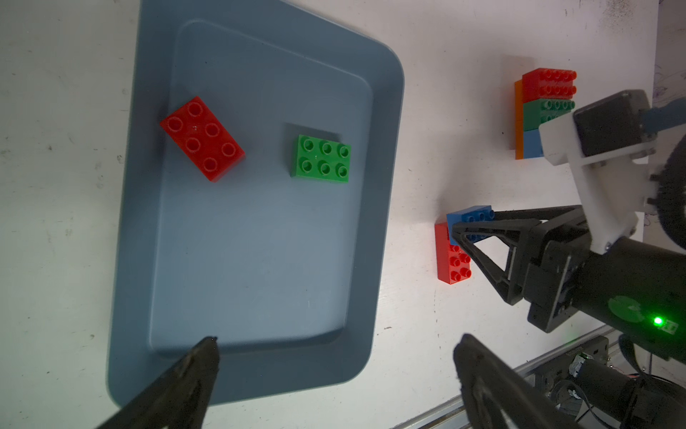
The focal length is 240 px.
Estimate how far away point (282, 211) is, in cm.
21.7
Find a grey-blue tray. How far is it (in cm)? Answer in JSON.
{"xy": [259, 260], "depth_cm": 21.2}
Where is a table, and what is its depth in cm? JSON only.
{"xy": [445, 111], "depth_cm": 27.8}
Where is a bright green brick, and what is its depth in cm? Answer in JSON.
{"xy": [322, 159], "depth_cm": 20.5}
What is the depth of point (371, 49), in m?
0.201
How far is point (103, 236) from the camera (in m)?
0.172
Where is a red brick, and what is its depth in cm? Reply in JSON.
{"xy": [202, 138], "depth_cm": 17.1}
